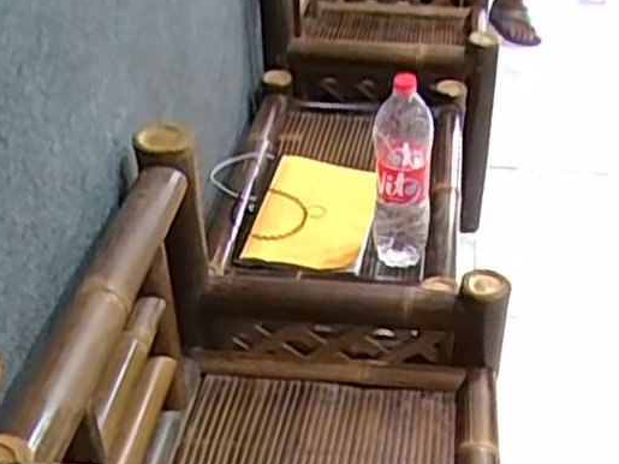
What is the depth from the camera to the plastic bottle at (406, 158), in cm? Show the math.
Opposite edges: (402, 72), (402, 268)
Actual size across the line of sight ≈ 31.0 cm
Apparent size = 268 - 72 = 196 px
Focal length ≈ 880 px
Distance = focal length · actual size / apparent size = 880 · 31.0 / 196 = 139.2 cm
